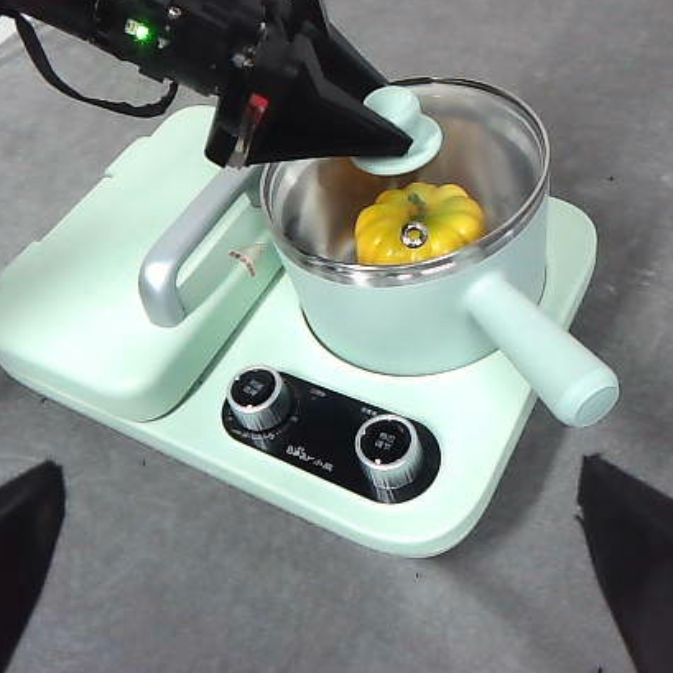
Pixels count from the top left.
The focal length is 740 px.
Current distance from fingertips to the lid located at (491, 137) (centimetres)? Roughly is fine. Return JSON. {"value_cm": 34}
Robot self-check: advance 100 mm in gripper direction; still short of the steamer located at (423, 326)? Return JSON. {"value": true}
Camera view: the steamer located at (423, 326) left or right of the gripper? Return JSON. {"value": "right"}
